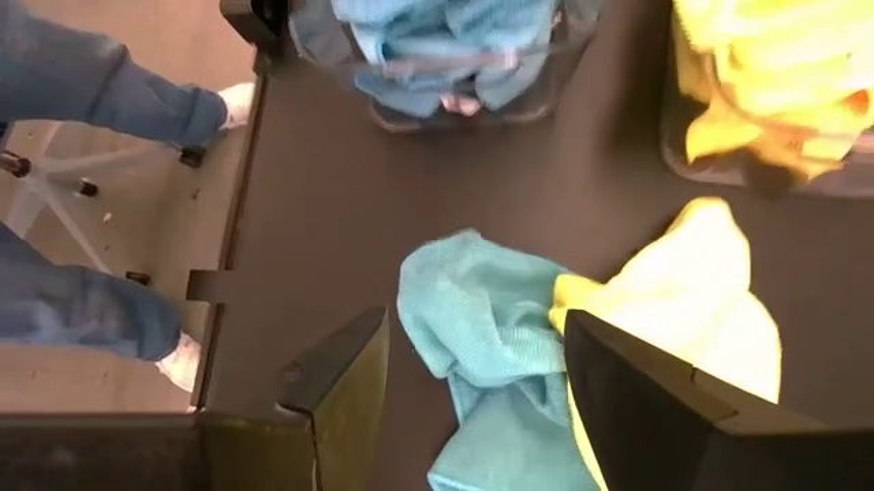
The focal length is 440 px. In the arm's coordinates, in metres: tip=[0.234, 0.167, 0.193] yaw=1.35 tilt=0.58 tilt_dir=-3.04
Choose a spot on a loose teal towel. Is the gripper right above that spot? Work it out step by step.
Loose teal towel: at (477, 328)
Where the gripper would land: (505, 326)
Gap right in the picture ≈ -0.013 m
Gap up in the picture ≈ -0.001 m
Picture right, in the arm's axes = (cos(yaw), sin(yaw)) = (cos(1.35), sin(1.35)) = (0.219, 0.976)
Picture up, in the arm's axes = (-sin(yaw), cos(yaw)) = (-0.976, 0.219)
Move = gap right × picture right + gap up × picture up = -0.013 × (0.219, 0.976) + (-0.001) × (-0.976, 0.219) = (-0.002, -0.013) m
New position = tip + move = (0.234, 0.167) + (-0.002, -0.013) = (0.232, 0.154) m
Distance to move = √((-0.002)² + (-0.013)²) = 0.013 m
Lined up (within 0.02 m)? 0.013 < 0.02, so yes
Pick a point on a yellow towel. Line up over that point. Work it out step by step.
Yellow towel: at (684, 307)
Where the gripper would land: (505, 326)
Gap right in the picture ≈ 0.085 m
Gap up in the picture ≈ 0.009 m
Picture right, in the arm's axes = (cos(yaw), sin(yaw)) = (cos(1.35), sin(1.35)) = (0.219, 0.976)
Picture up, in the arm's axes = (-sin(yaw), cos(yaw)) = (-0.976, 0.219)
Move = gap right × picture right + gap up × picture up = 0.085 × (0.219, 0.976) + 0.009 × (-0.976, 0.219) = (0.010, 0.085) m
New position = tip + move = (0.234, 0.167) + (0.010, 0.085) = (0.244, 0.252) m
Distance to move = √(0.010² + 0.085²) = 0.086 m
Already lined up (within 0.02 m)? 0.086 ≥ 0.02, so no
